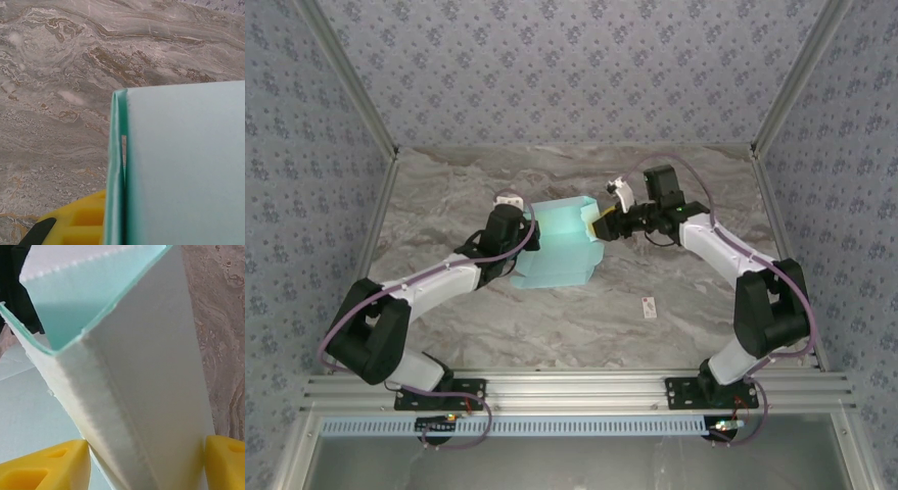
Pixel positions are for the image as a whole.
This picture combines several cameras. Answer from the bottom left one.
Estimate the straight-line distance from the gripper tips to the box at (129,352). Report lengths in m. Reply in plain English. The gap between the jaw tips and the box at (129,352) is about 0.05 metres.
